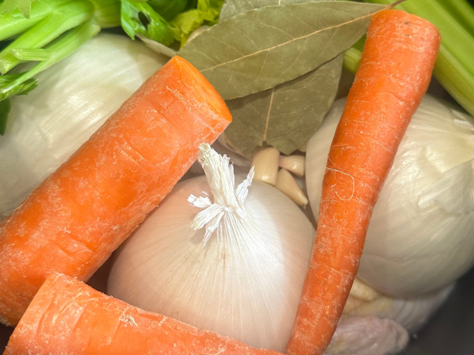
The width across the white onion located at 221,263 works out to 6.9 centimetres.
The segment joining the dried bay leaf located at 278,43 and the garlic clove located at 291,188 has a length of 6.0 centimetres.
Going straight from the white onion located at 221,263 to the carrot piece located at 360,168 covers 6.5 centimetres.
